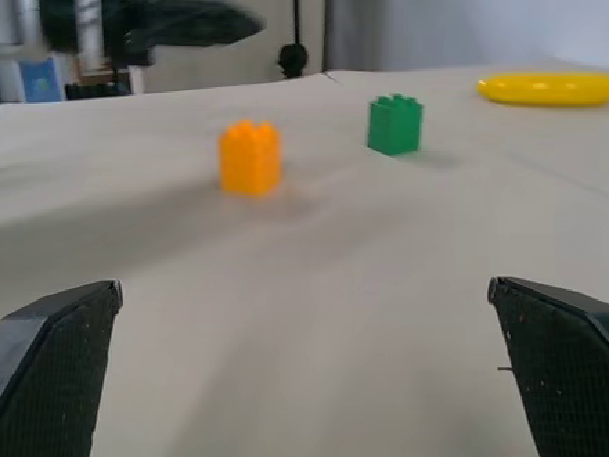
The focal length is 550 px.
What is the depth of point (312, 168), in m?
0.411
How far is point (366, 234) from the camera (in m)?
0.310
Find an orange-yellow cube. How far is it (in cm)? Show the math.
Pixel: (251, 148)
Opposite edges: (250, 123), (250, 194)
Span in the image = 194 - 123 = 71 px
Physical span ≈ 4.6 cm
Depth = focal length × physical span / span in the image = 550 × 4.6 / 71 = 35.6 cm
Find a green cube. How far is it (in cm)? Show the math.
Pixel: (395, 117)
Opposite edges: (394, 156), (397, 95)
Span in the image = √((397 - 394)² + (156 - 95)²) = 61 px
Physical span ≈ 4.8 cm
Depth = focal length × physical span / span in the image = 550 × 4.8 / 61 = 43.3 cm
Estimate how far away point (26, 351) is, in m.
0.068
